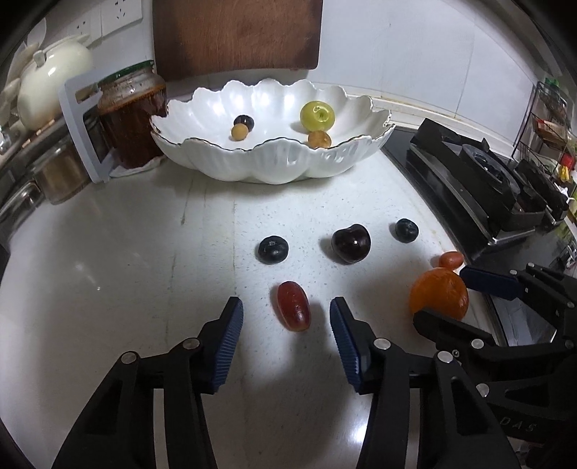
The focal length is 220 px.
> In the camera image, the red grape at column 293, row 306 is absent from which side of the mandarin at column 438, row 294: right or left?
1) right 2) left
1)
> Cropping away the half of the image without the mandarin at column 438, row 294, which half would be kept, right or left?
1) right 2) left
1)
